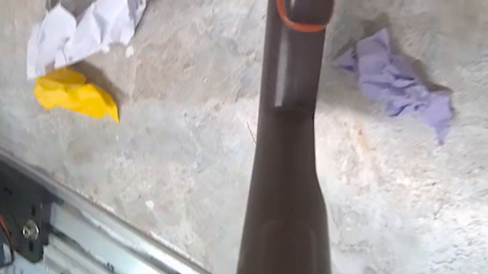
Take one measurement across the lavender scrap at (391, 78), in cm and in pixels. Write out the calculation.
Real size ≈ 6.8 cm
Opposite edges: (357, 43), (447, 135)
Apparent size = √((447 − 357)² + (135 − 43)²) = 129 px
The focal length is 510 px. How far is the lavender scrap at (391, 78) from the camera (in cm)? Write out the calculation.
Depth = focal length × real size / apparent size = 510 × 6.8 / 129 = 26.9 cm
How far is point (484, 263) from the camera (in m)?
0.28
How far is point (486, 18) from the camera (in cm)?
25.2
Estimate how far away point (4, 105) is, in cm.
45.7
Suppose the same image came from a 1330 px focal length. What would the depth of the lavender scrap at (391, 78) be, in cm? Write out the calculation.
Depth = focal length × real size / apparent size = 1330 × 6.8 / 129 = 70.1 cm
